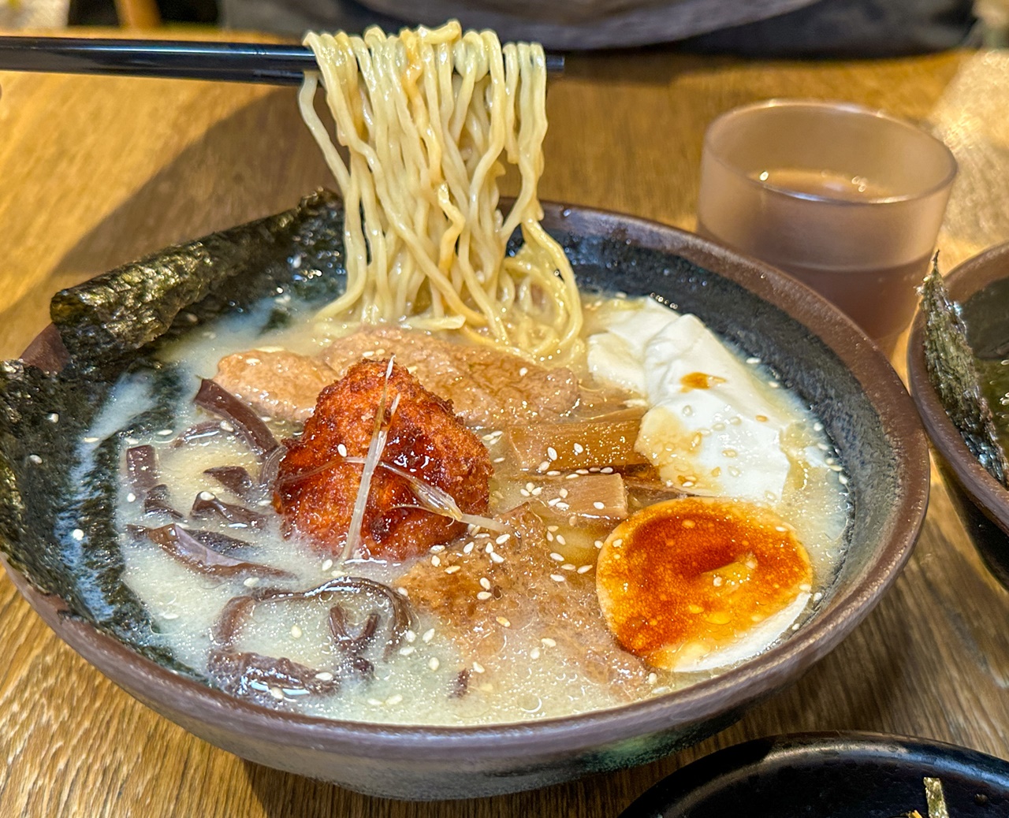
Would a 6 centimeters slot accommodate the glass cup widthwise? no
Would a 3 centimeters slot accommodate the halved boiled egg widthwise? no
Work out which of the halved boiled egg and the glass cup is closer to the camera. halved boiled egg
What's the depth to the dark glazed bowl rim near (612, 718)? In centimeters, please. 26.4
